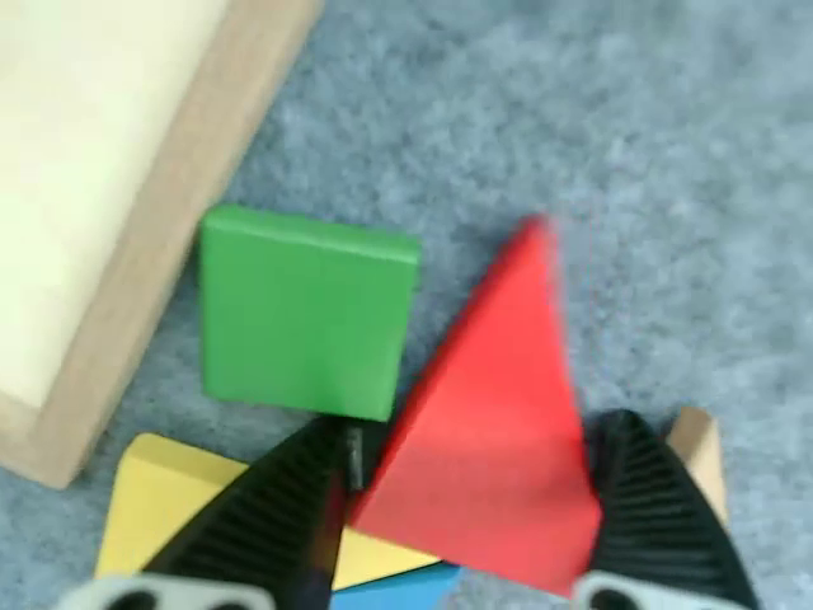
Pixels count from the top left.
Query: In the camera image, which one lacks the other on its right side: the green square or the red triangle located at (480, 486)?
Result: the red triangle
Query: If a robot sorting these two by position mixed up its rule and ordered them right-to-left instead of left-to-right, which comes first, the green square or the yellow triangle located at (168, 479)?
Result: the green square
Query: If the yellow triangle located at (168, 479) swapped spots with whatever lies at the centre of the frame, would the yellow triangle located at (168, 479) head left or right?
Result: right
